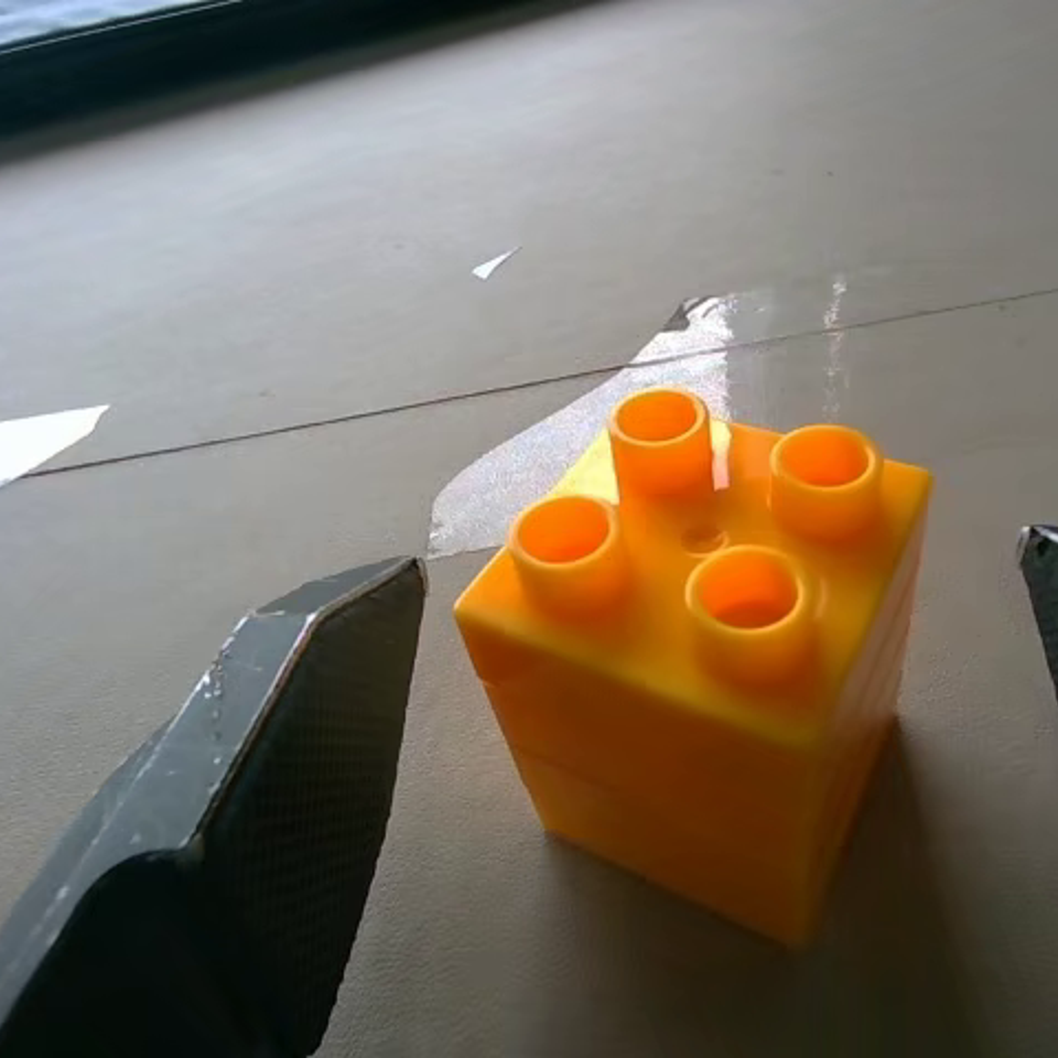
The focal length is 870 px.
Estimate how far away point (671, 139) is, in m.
0.258
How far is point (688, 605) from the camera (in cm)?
7.0
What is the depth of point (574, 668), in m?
0.075
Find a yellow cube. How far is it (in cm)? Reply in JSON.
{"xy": [702, 662], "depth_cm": 7.2}
